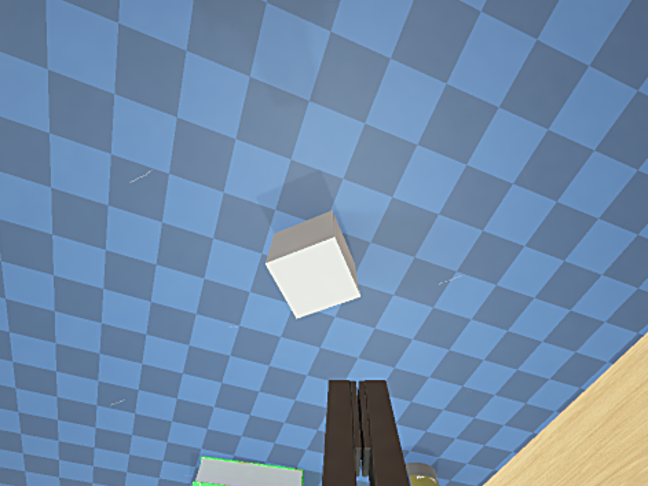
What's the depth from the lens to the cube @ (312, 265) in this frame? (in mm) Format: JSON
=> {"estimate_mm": 221}
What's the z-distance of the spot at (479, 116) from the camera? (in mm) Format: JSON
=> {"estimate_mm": 230}
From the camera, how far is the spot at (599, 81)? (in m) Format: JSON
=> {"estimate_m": 0.22}
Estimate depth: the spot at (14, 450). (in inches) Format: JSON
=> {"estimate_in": 15}
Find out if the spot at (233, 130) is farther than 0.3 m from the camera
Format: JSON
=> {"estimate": false}
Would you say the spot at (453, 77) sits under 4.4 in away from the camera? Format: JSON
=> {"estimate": false}
